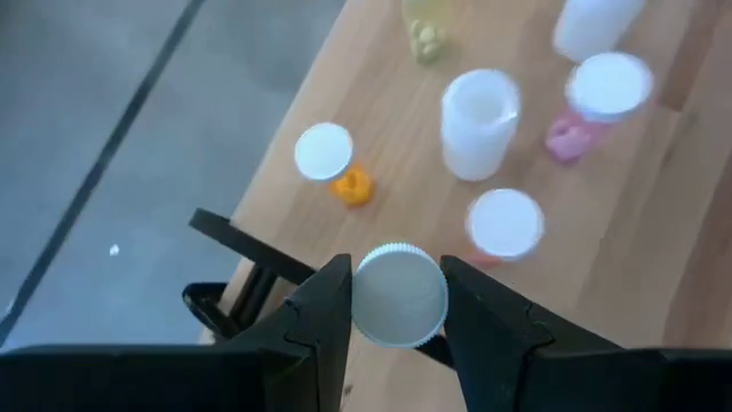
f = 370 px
If the gripper always grabs whichever remaining object is closest to the camera, would it grab the white bottle seen at (596,21) earlier than the white cap seen at (400,284)? Answer in JSON. Answer: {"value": "no"}
If I tell someone to run a cable straight from the camera to one object, which needs more cable, the white bottle seen at (596,21) or the white cap seen at (400,284)? Answer in JSON. Answer: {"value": "the white bottle"}
After the pink bottle seen at (611,80) and the white cap seen at (400,284) trade places, the white cap seen at (400,284) ends up on which side of where it started in the image, right or left? Answer in JSON. Answer: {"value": "right"}
From the viewpoint of someone looking back toward the camera, is the pink bottle seen at (611,80) right of the white cap seen at (400,284)? Answer in JSON. Answer: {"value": "no"}
Taking x to grow rightward, would the offset dx = x_centre - x_object for the white bottle seen at (596,21) be negative or positive? Answer in JSON. Answer: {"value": "negative"}
To lose sight of the white bottle seen at (596,21) as quickly as possible by panning, which way should the camera go, left or right? Answer in JSON. Answer: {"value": "left"}
